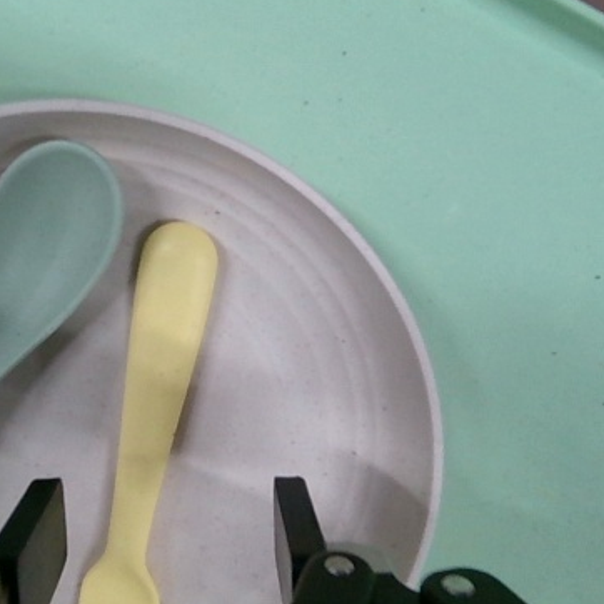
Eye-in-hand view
(1) If this photo were flipped vertically, which side of the grey-green spoon @ [49, 229] would the small yellow plastic fork @ [179, 259] appear on, right or left?
(1) right (2) left
Solution: 1
(2) If a flashlight at the grey-green spoon @ [49, 229] were aimed straight at the small yellow plastic fork @ [179, 259], which way across the photo would its beam point, right or left?
(1) right (2) left
Solution: 1
